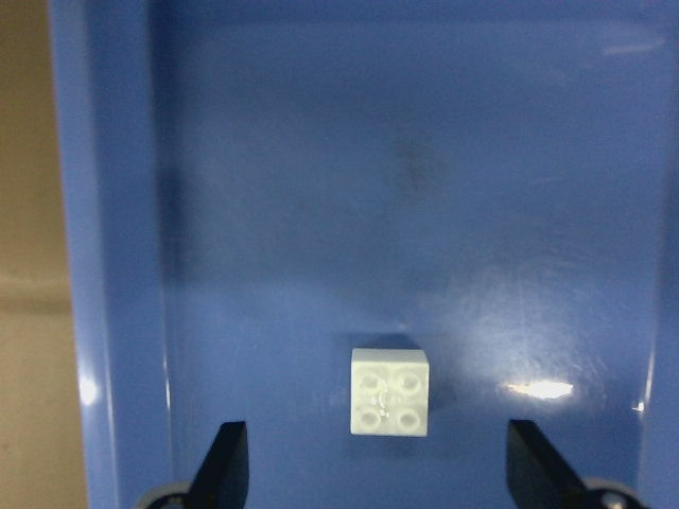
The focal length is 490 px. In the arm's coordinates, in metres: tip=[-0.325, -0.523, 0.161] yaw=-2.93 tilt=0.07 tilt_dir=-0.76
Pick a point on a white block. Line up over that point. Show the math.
White block: pixel (389, 379)
Where the gripper would land: (376, 375)
Gap right in the image ≈ 0.007 m
Gap up in the image ≈ -0.002 m
Image right, in the arm's axes = (cos(yaw), sin(yaw)) = (cos(-2.93), sin(-2.93)) = (-0.978, -0.210)
Image up, in the arm's axes = (-sin(yaw), cos(yaw)) = (0.210, -0.978)
Move = gap right × image right + gap up × image up = 0.007 × (-0.978, -0.210) + (-0.002) × (0.210, -0.978) = (-0.007, 0.000) m
Goal = tip + move = (-0.325, -0.523) + (-0.007, 0.000) = (-0.332, -0.523) m
Distance to move = √((-0.007)² + 0.000²) = 0.007 m
Lined up before moving (within 0.02 m)? 0.007 < 0.02, so yes
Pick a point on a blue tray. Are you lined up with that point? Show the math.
Blue tray: pixel (305, 180)
Where the gripper would land: (376, 375)
Gap right in the image ≈ -0.032 m
Gap up in the image ≈ 0.090 m
Image right, in the arm's axes = (cos(yaw), sin(yaw)) = (cos(-2.93), sin(-2.93)) = (-0.978, -0.210)
Image up, in the arm's axes = (-sin(yaw), cos(yaw)) = (0.210, -0.978)
Move = gap right × image right + gap up × image up = -0.032 × (-0.978, -0.210) + 0.090 × (0.210, -0.978) = (0.050, -0.081) m
Goal = tip + move = (-0.325, -0.523) + (0.050, -0.081) = (-0.275, -0.604) m
Distance to move = √(0.050² + (-0.081)²) = 0.095 m
Lined up (within 0.02 m)? 0.095 ≥ 0.02, so no
